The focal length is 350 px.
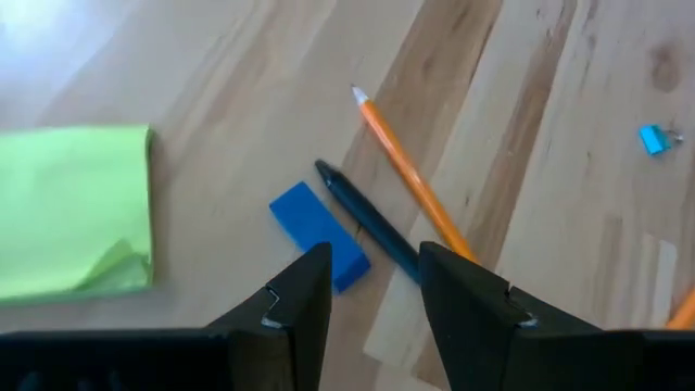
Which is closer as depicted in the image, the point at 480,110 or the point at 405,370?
the point at 405,370

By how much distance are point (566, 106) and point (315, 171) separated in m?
0.147

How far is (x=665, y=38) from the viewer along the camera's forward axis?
8.74 inches

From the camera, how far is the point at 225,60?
18.0cm

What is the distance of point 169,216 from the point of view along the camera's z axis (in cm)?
15.5

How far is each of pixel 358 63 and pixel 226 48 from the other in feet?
0.229

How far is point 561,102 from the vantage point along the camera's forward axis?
198mm

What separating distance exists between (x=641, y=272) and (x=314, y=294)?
0.186m

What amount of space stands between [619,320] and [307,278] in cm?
17.0

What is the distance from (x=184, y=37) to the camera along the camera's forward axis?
18.1 centimetres

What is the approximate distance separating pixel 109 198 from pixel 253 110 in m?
0.075

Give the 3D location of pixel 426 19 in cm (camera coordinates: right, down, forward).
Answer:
(4.4, -10.5, 20.4)

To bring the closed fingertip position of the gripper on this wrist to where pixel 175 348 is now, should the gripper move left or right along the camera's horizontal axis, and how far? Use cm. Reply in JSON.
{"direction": "left", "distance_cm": 2.7}

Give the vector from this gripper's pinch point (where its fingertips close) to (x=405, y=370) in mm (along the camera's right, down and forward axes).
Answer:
(14, 54, 40)

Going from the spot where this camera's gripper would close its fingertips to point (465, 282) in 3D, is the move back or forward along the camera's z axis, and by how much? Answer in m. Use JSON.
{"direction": "back", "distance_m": 0.033}

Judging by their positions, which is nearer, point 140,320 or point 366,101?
point 140,320

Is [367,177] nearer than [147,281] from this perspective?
No

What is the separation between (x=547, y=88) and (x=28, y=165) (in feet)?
0.865

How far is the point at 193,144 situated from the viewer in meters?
0.165

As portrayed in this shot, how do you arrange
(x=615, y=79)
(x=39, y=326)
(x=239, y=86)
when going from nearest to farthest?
(x=39, y=326) < (x=239, y=86) < (x=615, y=79)

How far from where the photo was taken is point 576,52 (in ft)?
0.689

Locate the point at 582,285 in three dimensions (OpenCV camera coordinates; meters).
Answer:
(0.113, 0.042, 0.169)

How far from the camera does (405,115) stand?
18.4 cm

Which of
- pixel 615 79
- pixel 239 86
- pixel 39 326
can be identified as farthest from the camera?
pixel 615 79

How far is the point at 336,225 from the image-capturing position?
160mm

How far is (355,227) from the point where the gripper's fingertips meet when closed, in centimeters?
5.6

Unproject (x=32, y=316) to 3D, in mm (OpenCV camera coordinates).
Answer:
(-126, 47, 138)
